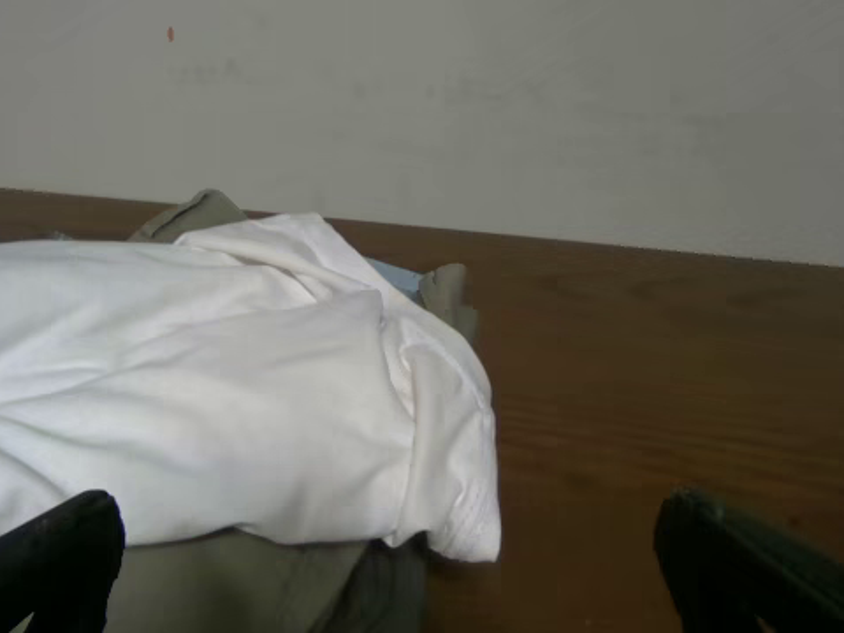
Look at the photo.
Seen from the wrist camera, the white garment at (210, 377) is offset from the fingertips by 7 cm left.
In the gripper's forward direction, the gap from the tips to the white garment measures 11 cm.
